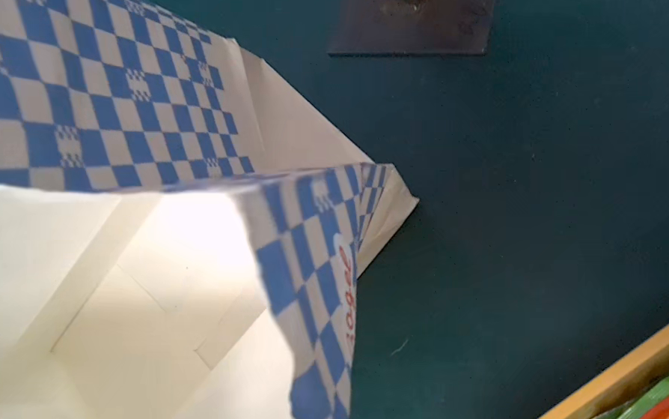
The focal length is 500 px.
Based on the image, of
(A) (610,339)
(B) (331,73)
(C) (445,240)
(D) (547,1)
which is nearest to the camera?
(A) (610,339)

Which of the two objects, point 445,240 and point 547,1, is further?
point 547,1

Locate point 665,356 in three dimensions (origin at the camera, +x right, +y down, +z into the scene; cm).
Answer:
(15.1, 6.2, 21.4)

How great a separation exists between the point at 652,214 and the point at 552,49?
0.13 meters

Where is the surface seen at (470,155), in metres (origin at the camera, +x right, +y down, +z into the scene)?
(0.099, -0.036, 0.352)

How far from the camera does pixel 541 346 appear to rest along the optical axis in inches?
11.23

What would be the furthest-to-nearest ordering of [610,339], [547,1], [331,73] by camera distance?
1. [331,73]
2. [547,1]
3. [610,339]

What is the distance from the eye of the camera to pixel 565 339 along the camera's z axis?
0.28 meters

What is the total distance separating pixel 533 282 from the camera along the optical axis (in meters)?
0.30

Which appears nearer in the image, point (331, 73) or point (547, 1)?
point (547, 1)

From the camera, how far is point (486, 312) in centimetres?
30.8

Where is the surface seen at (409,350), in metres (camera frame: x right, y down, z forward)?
(0.050, 0.085, 0.323)

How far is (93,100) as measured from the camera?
12.7 cm

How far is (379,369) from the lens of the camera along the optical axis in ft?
1.07

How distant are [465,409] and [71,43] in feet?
0.87

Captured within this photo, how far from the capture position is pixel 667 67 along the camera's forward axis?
0.31 meters

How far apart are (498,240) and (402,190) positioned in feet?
0.23

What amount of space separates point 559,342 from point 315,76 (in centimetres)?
28.9

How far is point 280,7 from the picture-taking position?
507 millimetres

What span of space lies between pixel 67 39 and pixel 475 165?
27.6cm

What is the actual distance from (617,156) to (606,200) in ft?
0.10

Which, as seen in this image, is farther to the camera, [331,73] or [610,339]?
[331,73]

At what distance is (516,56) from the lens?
1.193ft
